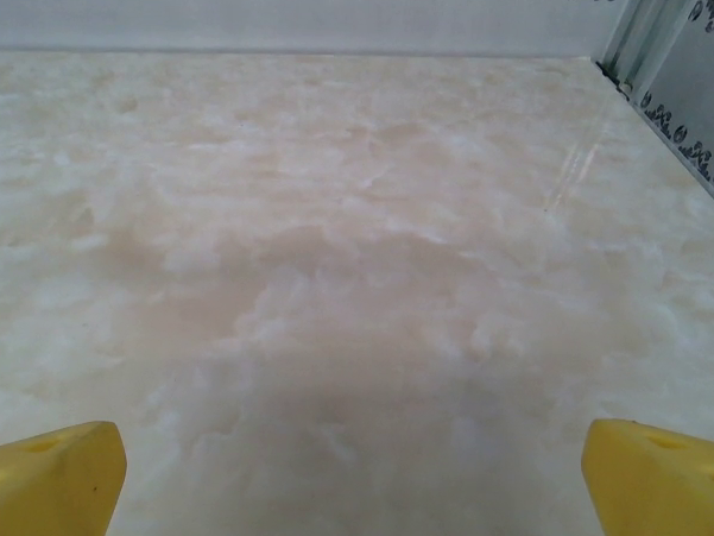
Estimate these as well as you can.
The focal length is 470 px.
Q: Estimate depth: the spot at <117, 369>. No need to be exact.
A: 19 centimetres
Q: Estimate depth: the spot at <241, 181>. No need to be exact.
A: 27 centimetres
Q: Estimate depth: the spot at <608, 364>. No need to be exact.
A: 20 centimetres
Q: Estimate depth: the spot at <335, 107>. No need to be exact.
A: 33 centimetres
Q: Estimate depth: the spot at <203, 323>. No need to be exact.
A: 21 centimetres
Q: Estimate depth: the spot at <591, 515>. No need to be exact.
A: 16 centimetres
